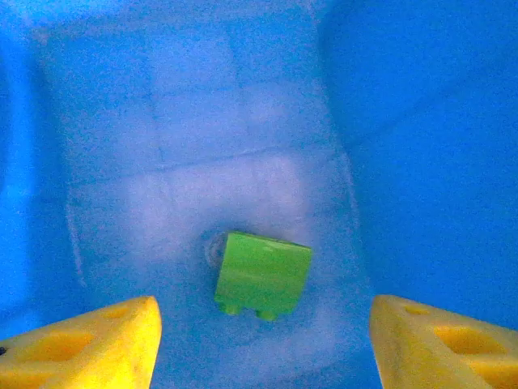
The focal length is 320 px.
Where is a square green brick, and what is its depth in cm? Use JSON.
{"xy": [263, 273], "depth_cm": 11.8}
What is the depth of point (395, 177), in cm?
11.6
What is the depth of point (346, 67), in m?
0.134
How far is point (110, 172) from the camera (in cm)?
13.7
